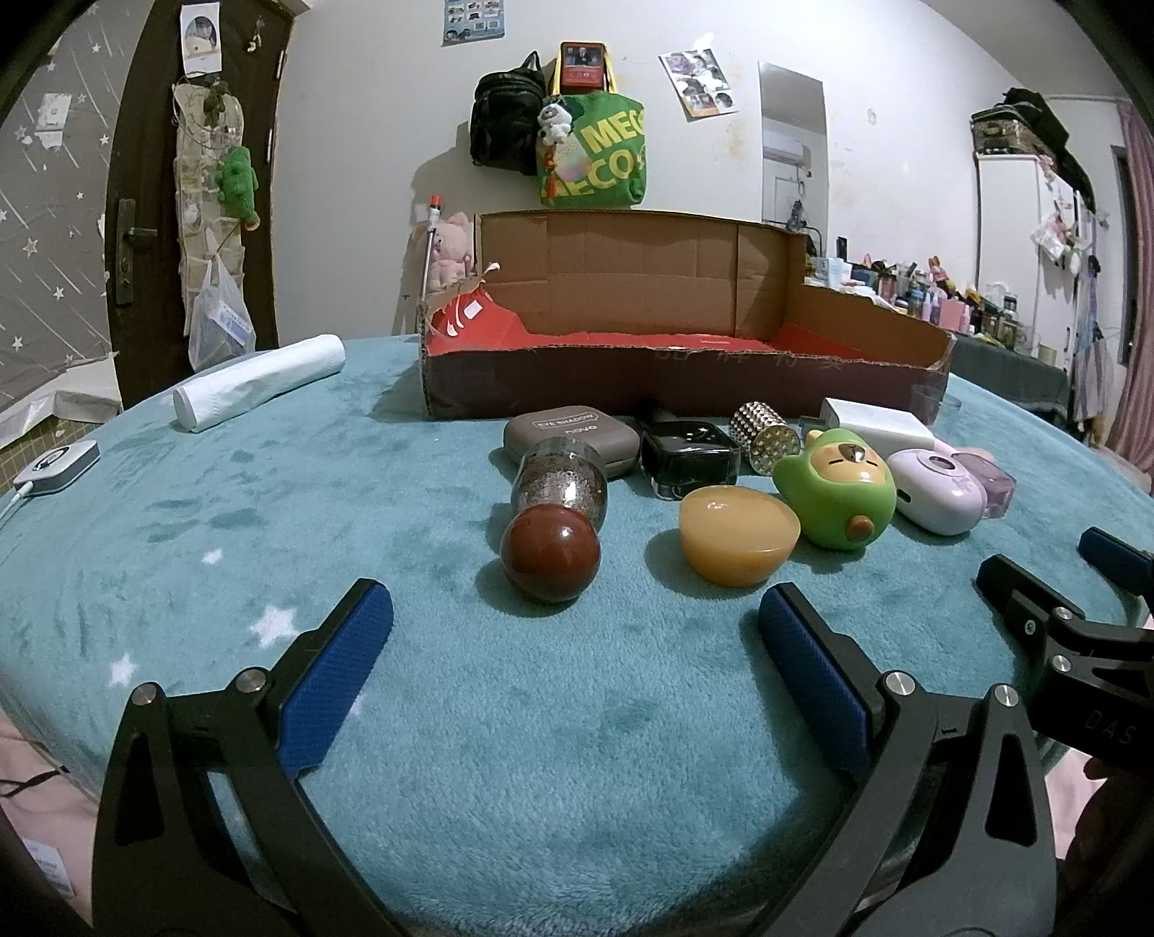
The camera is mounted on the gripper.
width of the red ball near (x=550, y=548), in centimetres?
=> Close to 2.5 centimetres.
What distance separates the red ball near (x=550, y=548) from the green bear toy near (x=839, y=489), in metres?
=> I get 0.092 metres.
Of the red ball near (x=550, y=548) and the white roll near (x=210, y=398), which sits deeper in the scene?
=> The white roll.
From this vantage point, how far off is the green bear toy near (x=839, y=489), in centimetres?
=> It's about 12.2 centimetres away.
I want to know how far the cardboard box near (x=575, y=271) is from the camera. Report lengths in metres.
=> The camera is 0.444 metres from the cardboard box near (x=575, y=271).
